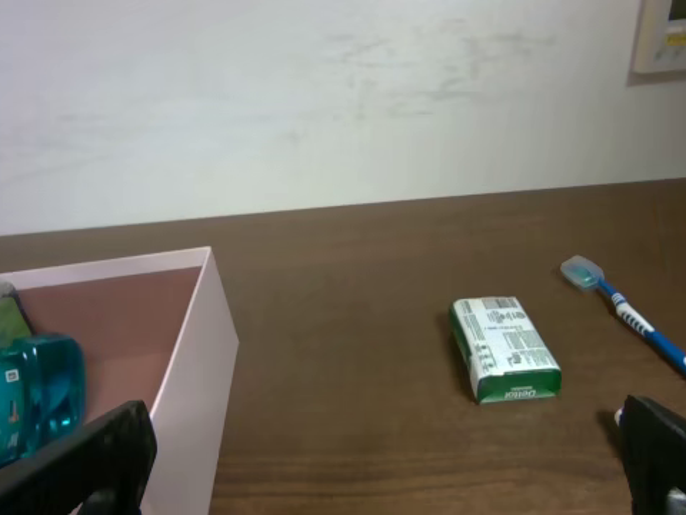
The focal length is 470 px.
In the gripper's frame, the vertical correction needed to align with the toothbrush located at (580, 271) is 118 millimeters down.
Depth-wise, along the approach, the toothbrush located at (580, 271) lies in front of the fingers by 310 millimeters.
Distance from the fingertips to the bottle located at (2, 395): 279 millimeters.
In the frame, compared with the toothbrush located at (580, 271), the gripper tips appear lower.
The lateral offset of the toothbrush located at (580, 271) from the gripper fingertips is 187 millimeters to the right.
